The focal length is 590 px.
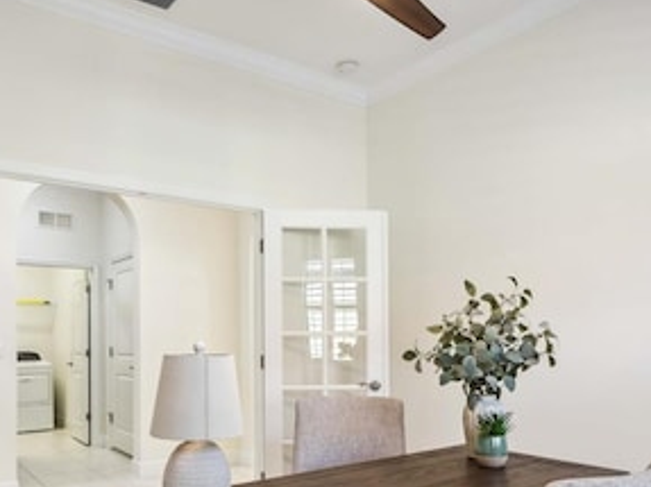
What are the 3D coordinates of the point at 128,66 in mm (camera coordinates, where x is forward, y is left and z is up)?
(3315, 1045, 898)

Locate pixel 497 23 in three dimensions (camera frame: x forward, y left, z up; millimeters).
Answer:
(3440, -933, 1151)

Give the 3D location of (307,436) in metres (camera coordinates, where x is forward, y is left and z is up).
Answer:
(2.27, 0.07, -0.78)

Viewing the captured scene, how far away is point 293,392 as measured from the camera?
3543mm

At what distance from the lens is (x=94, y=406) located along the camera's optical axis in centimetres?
629

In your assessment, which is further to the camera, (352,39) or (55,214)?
(55,214)

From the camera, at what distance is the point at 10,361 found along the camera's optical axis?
4.49 metres

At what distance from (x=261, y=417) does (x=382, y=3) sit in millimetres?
2306

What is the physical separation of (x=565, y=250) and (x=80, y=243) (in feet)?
16.9

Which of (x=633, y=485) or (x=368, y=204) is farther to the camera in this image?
(x=368, y=204)

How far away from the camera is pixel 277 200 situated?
12.5 ft

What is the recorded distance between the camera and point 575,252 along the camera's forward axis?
297 centimetres

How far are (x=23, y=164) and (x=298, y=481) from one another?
2.07 metres

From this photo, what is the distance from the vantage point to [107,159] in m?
3.15

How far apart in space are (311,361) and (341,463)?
132cm

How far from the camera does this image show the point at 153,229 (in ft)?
17.5

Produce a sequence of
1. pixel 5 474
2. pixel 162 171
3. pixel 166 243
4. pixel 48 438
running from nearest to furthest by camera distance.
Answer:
pixel 162 171 < pixel 5 474 < pixel 166 243 < pixel 48 438

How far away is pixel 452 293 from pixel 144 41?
2.22 metres

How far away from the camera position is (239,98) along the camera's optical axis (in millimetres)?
3718

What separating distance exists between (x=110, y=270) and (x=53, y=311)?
2647mm

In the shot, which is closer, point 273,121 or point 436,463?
point 436,463

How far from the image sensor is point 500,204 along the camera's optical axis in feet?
11.0

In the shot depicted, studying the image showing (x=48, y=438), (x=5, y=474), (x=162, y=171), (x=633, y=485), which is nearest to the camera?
(x=633, y=485)
